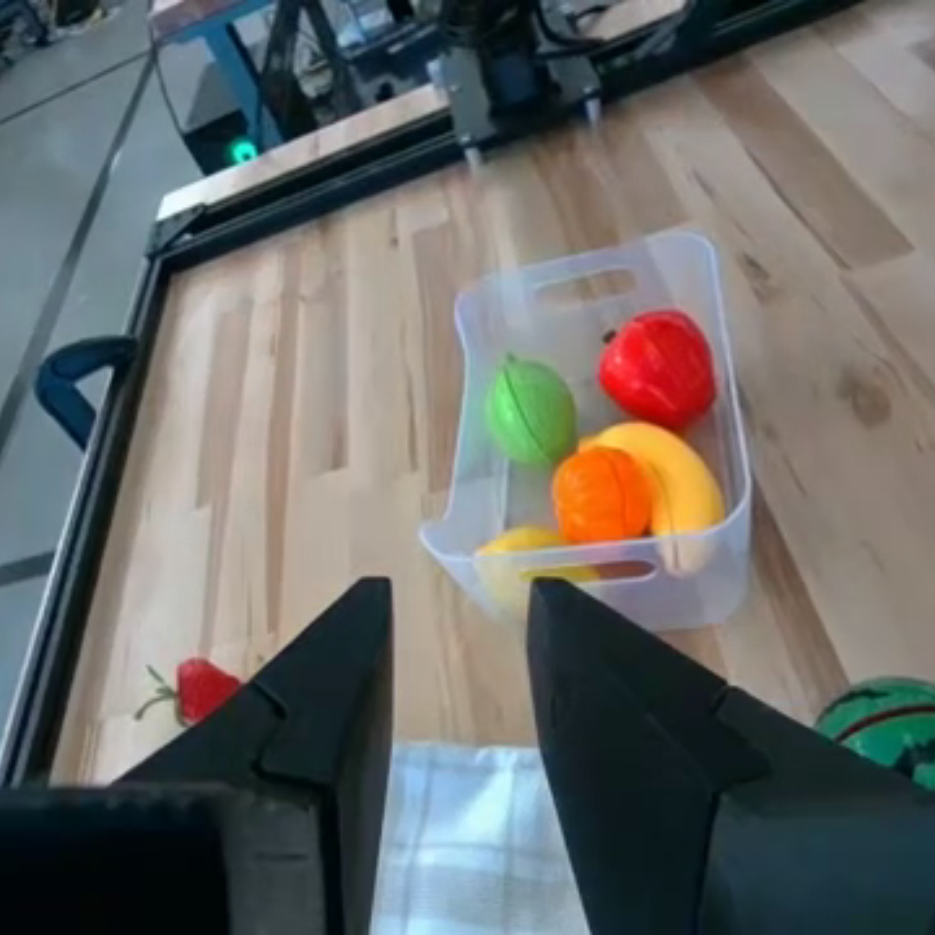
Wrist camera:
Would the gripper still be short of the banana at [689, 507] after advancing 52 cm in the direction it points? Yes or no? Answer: No.
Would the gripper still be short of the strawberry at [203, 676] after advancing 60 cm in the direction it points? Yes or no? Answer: No.
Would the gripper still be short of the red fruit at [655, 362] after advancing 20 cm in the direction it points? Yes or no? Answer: Yes.
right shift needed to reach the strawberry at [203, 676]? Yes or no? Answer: No.
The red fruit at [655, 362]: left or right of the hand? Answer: Right.
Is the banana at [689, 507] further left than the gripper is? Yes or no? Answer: No.
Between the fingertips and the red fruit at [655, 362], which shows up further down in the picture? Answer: The fingertips.
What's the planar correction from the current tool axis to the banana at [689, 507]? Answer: 12.2 cm to the right, 9.0 cm down.
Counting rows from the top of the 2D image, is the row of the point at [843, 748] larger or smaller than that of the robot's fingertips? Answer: Larger.
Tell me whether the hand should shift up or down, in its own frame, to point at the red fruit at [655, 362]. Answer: Down.
